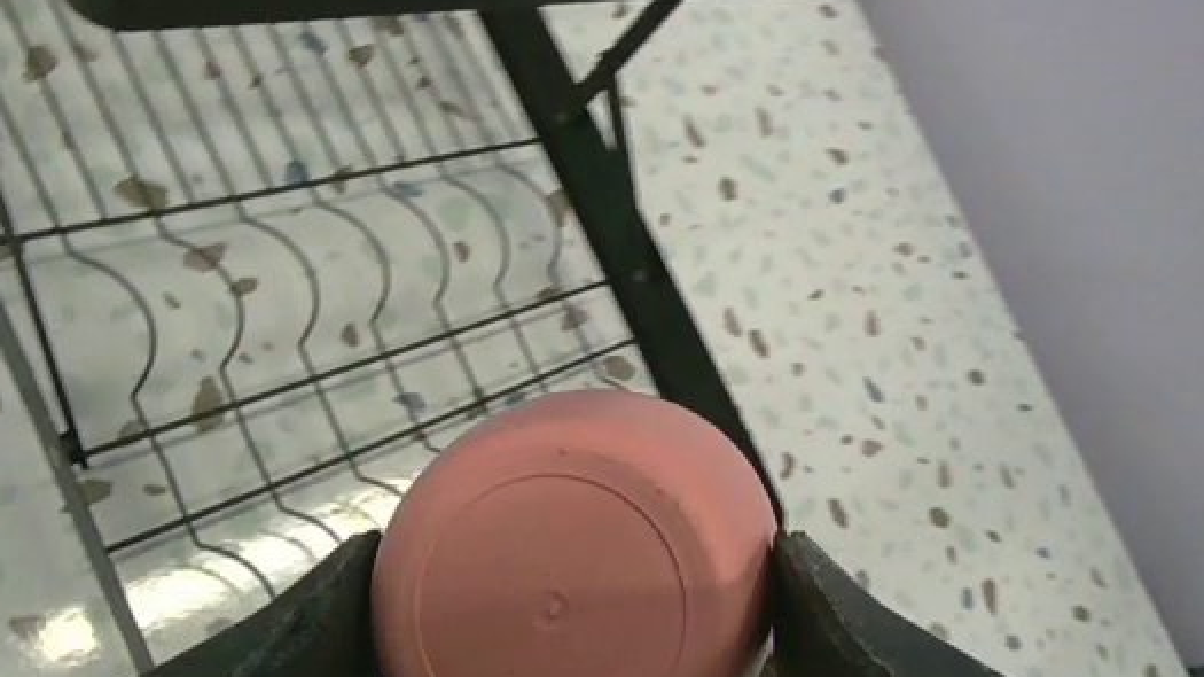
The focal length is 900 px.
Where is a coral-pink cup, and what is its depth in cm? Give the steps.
Pixel: (569, 570)
Opposite edges: (374, 577), (764, 612)
Size in the image = sqrt((764 - 374)**2 + (612 - 577)**2) = 392 px
Real size ~ 5.5 cm
Depth = focal length * real size / size in the image = 900 * 5.5 / 392 = 12.6 cm
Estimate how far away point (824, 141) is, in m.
0.687
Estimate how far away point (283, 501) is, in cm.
39.0
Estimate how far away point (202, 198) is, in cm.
41.0
